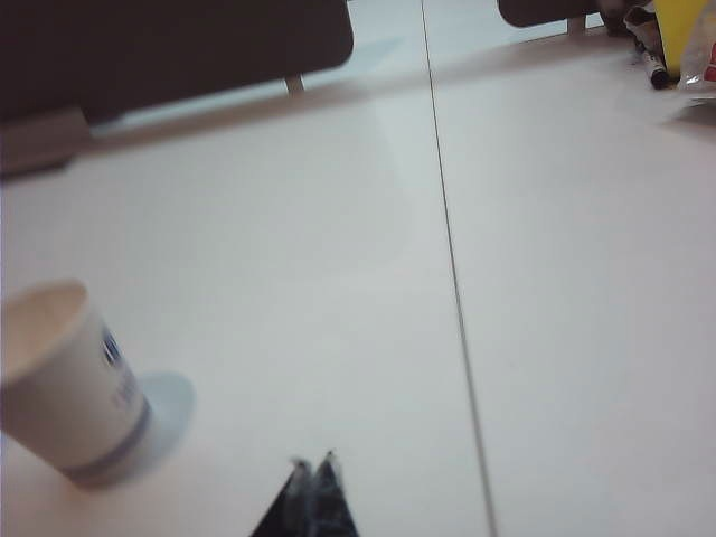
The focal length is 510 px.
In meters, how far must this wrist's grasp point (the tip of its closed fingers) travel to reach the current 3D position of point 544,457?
0.160

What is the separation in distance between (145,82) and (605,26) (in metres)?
0.645

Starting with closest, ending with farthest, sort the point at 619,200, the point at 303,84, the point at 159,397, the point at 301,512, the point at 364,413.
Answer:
1. the point at 301,512
2. the point at 364,413
3. the point at 159,397
4. the point at 619,200
5. the point at 303,84

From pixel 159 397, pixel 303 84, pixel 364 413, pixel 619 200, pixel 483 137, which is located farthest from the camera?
pixel 303 84

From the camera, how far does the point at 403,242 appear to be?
381mm

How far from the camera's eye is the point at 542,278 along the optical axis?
314mm

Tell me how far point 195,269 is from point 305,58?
0.431 m

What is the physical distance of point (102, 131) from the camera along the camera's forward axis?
0.838 meters

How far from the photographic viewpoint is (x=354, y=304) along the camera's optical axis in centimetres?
33.6

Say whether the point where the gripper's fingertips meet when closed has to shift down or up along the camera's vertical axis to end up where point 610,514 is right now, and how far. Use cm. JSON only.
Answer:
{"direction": "down", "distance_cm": 5.8}

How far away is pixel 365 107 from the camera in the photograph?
0.640 metres

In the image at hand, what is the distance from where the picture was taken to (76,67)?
2.457 ft

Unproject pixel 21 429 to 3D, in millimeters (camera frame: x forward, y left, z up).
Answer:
(239, 161, -76)

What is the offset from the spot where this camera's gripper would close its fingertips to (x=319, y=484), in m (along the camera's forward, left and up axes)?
(0.141, 0.012, -0.064)

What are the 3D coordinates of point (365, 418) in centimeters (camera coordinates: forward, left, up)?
(26.1, 0.0, -7.8)

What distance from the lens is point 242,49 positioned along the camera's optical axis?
2.373ft

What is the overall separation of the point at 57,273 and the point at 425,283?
13.87 inches

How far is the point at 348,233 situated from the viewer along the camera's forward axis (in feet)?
1.345

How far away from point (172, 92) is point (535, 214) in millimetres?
613

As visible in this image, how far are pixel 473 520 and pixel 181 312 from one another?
255 mm

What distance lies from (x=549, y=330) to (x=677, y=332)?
6.0cm

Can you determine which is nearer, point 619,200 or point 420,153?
point 619,200

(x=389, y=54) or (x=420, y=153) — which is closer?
(x=420, y=153)

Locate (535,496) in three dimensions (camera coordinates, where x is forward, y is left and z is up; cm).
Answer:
(21.0, -7.0, -9.4)

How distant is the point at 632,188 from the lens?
368 mm

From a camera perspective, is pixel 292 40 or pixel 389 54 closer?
pixel 292 40

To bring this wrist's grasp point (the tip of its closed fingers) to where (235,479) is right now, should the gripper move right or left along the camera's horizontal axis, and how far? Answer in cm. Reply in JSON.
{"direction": "left", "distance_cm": 5.4}
